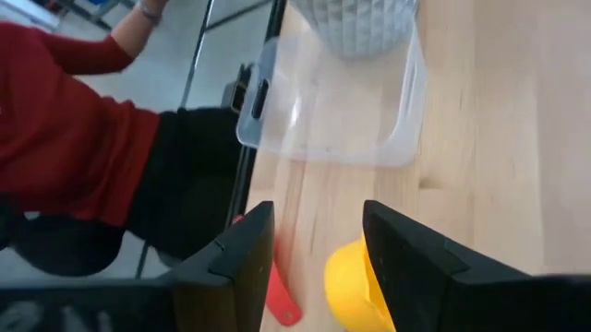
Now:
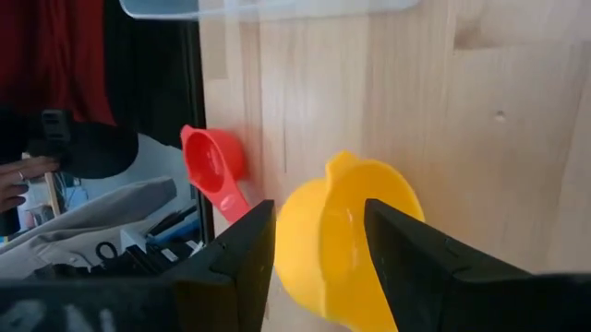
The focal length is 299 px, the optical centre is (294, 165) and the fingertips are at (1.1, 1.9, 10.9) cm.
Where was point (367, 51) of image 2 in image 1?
[373, 185]
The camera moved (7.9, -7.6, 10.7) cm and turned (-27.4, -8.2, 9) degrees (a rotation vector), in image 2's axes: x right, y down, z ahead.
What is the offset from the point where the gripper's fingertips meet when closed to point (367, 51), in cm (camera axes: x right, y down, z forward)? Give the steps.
In image 1: (373, 185)
Lens distortion: small
Corrected for the turn = (373, 185) rotated by (27.4, 8.2, -9) degrees = (423, 12)
Shift in x = 423 - 367 = 56 px
Pixels from centre = 423 - 294 = 129 px
Depth = (focal length * move right - pixels from centre * move ahead) / shift = (299 * 7.9 - 129 * 10.7) / 56 = (2362.1 - 1380.3) / 56 = 981.8 / 56 = 17.5 cm
Right of the camera = (x - centre x) * depth / focal length = (367 - 294) * 17.5 / 299 = 4.3 cm
Down from the camera = (y - centre y) * depth / focal length = (51 - 165) * 17.5 / 299 = -6.7 cm
Offset = (right, down, depth) - fingertips = (4.3, -6.7, 17.5) - (1.1, 1.9, 10.9) = (3.2, -8.6, 6.6) cm
Between the fingers? no
